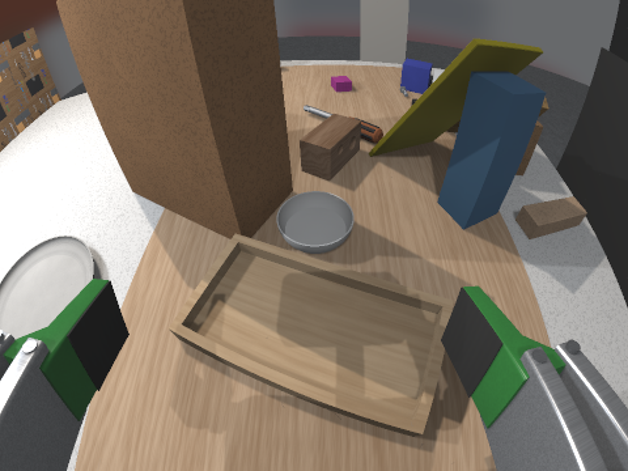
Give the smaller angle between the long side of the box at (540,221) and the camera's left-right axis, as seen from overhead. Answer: 11°
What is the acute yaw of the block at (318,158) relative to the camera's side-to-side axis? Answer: 57°
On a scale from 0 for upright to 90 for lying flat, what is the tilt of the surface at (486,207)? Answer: 0°
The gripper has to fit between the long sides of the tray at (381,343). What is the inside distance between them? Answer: 6.9 cm
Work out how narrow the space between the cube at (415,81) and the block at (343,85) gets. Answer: 7.9 cm
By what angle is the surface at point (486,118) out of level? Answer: 90°
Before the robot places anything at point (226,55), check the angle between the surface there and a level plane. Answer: 90°
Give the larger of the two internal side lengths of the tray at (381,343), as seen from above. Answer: 14.0 cm
